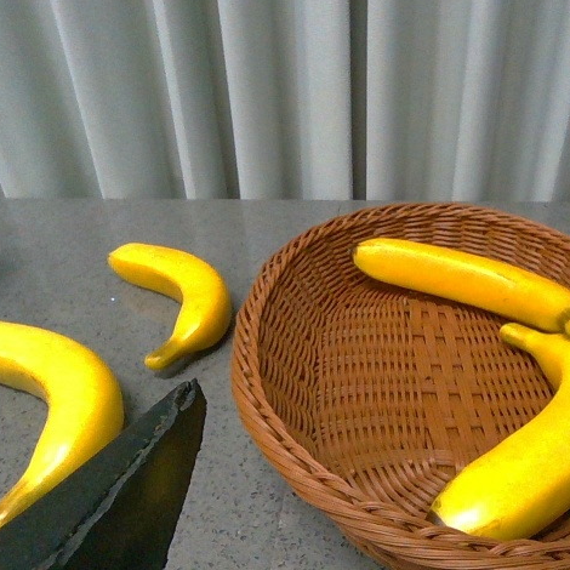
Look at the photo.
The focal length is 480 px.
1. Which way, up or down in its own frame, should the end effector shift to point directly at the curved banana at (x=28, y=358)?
down
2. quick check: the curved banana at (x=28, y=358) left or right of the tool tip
left
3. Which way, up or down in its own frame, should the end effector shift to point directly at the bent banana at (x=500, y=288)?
down
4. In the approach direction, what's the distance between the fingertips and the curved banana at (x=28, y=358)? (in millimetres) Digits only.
168
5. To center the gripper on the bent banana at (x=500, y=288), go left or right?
right
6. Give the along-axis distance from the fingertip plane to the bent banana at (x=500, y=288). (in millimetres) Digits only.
234
